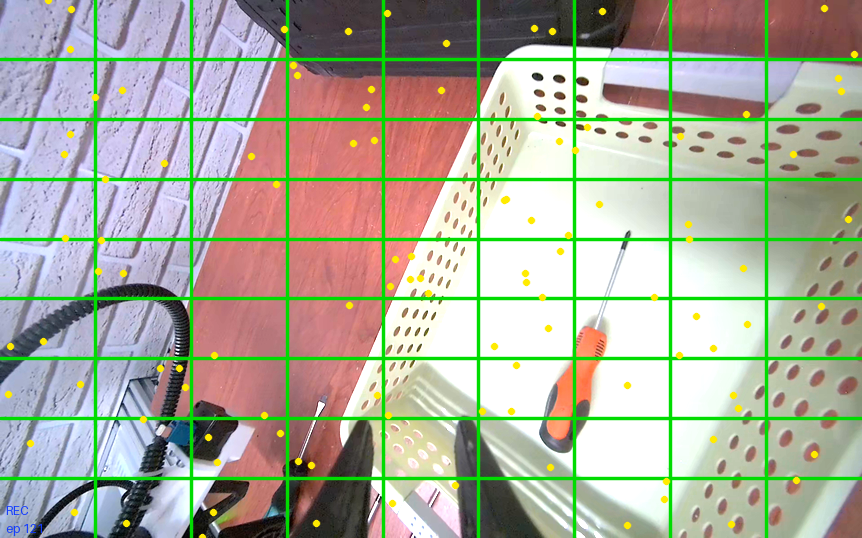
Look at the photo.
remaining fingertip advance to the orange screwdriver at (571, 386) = 90 millimeters
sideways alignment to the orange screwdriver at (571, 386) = Right by 104 millimeters
